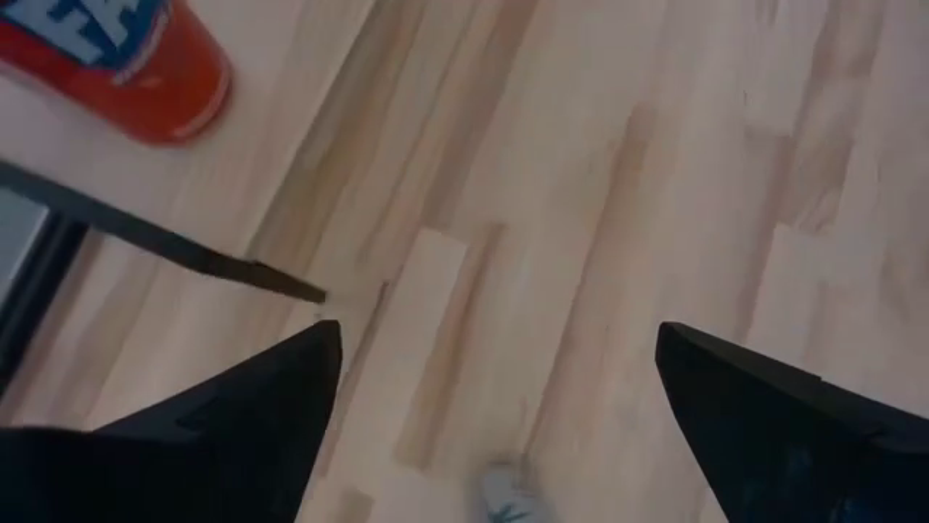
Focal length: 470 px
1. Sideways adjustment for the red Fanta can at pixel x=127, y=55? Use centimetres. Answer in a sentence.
The off-center distance of the red Fanta can at pixel x=127, y=55 from the gripper centerline is 13.3 cm to the left.
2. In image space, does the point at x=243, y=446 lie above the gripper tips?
No.
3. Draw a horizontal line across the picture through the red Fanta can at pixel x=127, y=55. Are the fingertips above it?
No.
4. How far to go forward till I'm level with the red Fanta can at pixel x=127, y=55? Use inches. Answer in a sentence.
Counting only the direction the gripper points, the red Fanta can at pixel x=127, y=55 is ahead of the jaw tips by 3.4 in.
